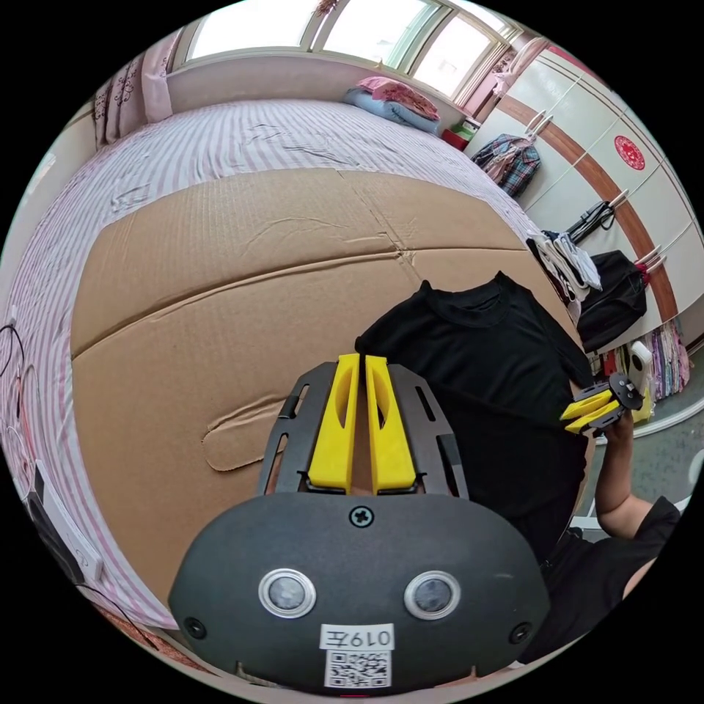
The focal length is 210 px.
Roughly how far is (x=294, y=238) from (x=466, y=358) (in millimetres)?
314

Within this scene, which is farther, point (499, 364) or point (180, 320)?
point (499, 364)

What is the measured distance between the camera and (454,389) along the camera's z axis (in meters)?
0.259

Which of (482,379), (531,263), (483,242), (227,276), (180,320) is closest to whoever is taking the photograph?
(180,320)

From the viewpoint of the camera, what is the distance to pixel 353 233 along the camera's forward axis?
0.312 meters

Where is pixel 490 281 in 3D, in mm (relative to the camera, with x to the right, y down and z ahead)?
(311, -173, 395)

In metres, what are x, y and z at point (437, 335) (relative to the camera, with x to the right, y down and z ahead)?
(0.119, -0.031, 0.284)

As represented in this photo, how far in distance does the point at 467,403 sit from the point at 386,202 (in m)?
0.432

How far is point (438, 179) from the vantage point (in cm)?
60.5

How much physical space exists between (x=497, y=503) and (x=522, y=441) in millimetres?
117

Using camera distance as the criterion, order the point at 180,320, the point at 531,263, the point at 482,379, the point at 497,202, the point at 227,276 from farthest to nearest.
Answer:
the point at 497,202 → the point at 531,263 → the point at 482,379 → the point at 227,276 → the point at 180,320

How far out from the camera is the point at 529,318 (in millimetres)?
403

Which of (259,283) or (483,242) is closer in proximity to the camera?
(259,283)

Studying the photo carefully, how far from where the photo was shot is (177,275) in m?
0.205

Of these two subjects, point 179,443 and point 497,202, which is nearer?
point 179,443

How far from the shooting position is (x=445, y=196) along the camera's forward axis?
504 millimetres

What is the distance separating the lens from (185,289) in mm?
205

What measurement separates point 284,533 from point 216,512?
194 millimetres

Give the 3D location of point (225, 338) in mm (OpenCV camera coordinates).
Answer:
(-146, -21, 206)

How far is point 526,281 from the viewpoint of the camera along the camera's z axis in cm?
50.3

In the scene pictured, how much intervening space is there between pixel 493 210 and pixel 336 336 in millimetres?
1012

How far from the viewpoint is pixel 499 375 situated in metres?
0.297

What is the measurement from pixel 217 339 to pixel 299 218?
23.3cm
